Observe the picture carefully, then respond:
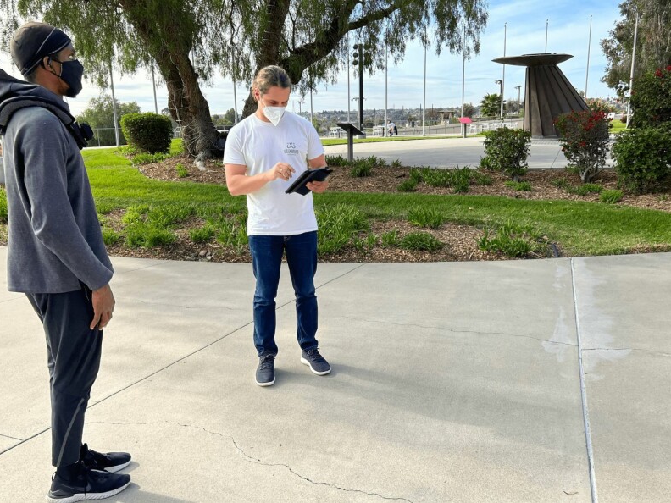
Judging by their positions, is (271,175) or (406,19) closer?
(271,175)

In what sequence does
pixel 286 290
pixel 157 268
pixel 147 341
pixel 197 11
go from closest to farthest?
pixel 147 341 → pixel 286 290 → pixel 157 268 → pixel 197 11

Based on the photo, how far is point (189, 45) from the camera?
36.2 feet

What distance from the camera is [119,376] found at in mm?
3647

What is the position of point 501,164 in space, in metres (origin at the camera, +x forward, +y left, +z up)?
(11.17, -3.18, 1.67)

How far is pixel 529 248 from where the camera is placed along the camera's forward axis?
262 inches

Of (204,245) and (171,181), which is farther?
(171,181)

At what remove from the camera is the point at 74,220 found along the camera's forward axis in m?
2.11

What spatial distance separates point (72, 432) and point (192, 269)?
4088 millimetres

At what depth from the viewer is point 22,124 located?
2046 mm

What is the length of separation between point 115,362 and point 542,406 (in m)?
2.67

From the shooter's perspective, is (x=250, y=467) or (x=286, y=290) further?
(x=286, y=290)

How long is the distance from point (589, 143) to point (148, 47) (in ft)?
26.9

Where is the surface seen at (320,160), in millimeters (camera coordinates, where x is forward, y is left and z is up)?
(3634, 92, 566)

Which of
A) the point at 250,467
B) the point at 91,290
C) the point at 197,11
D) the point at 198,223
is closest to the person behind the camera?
the point at 91,290

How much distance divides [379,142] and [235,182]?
27.5m

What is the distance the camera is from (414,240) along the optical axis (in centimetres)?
678

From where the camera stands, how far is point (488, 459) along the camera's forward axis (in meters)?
2.67

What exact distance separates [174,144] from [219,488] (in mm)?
20920

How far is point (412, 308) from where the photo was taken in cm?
485

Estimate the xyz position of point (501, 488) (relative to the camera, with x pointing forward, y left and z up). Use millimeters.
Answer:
(2460, -700, -1000)

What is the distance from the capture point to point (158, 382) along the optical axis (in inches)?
140

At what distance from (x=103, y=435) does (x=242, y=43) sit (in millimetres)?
9921
